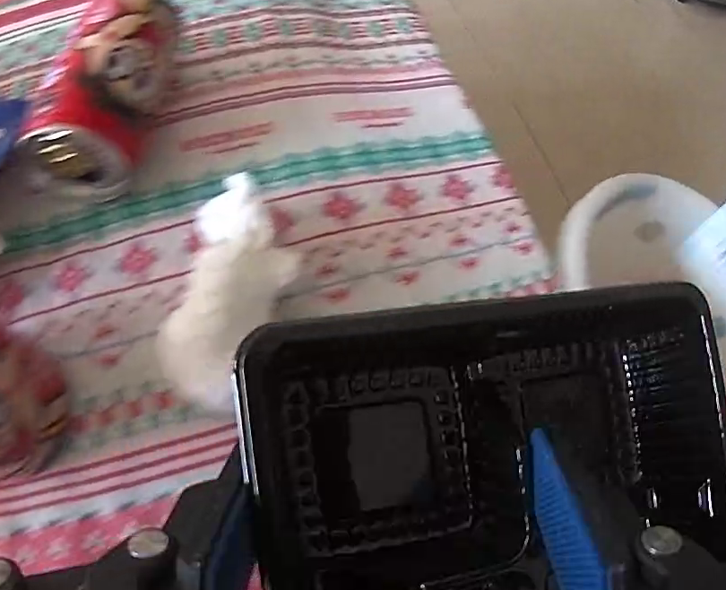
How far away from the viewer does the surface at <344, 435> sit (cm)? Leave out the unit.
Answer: 10.7
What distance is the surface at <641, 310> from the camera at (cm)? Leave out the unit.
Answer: 12.0
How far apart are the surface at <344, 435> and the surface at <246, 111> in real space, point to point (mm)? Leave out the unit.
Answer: 177
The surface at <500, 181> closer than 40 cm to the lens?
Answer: yes
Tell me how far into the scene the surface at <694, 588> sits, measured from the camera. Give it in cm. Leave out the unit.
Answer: 6.0
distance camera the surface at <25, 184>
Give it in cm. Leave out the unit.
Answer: 20.6
